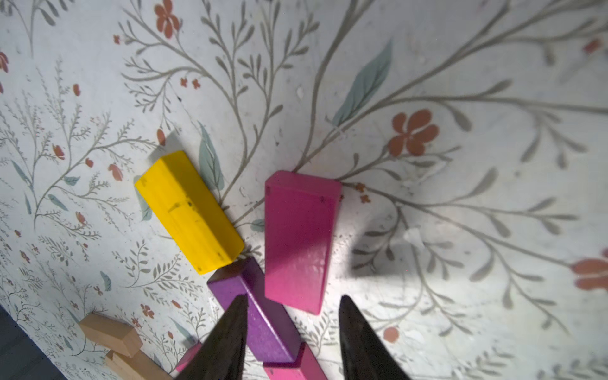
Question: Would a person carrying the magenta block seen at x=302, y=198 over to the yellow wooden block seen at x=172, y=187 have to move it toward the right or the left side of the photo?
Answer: left

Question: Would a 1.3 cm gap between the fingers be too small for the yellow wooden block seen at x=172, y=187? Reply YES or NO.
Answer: YES

